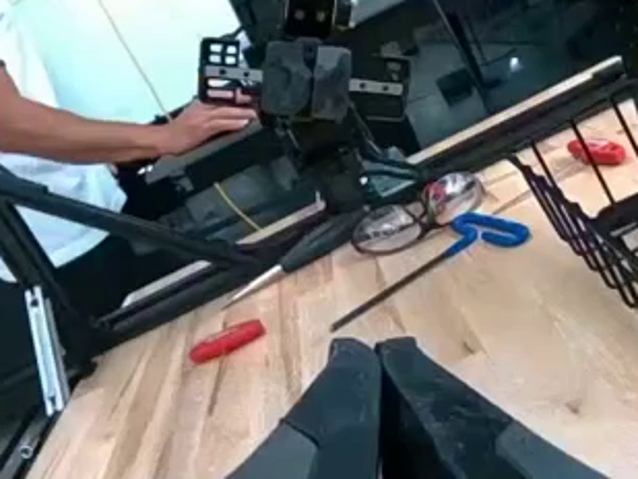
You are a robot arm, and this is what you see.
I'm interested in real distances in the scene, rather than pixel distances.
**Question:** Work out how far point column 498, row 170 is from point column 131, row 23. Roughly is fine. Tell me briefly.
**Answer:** Somewhere around 2642 mm.

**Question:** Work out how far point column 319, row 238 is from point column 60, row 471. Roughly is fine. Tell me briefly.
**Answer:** My estimate is 345 mm.

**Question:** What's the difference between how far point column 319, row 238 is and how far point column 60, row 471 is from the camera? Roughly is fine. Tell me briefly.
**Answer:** Something like 186 mm.

